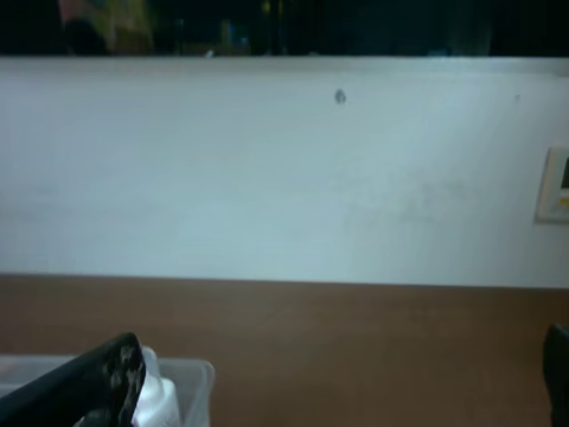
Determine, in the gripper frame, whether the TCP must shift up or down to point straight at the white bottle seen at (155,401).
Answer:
down
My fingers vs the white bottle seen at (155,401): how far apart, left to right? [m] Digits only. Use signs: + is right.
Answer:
-0.141
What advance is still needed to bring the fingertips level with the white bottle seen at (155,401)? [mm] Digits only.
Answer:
147
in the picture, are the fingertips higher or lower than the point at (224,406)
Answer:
higher
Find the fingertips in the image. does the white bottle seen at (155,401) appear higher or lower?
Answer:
lower
